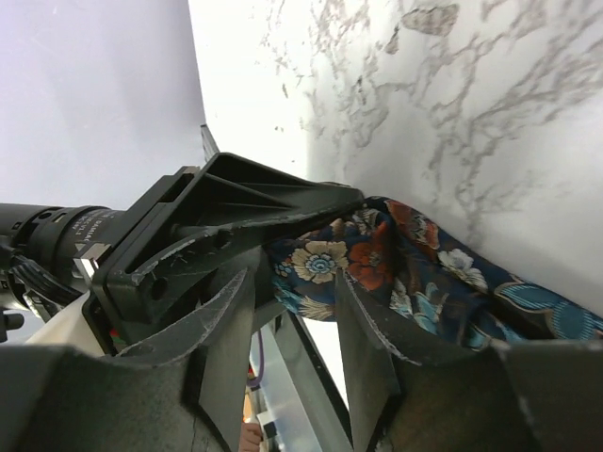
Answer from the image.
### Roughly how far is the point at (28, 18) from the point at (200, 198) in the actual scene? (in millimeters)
About 510 mm, straight-line.

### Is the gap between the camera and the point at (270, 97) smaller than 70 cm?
yep

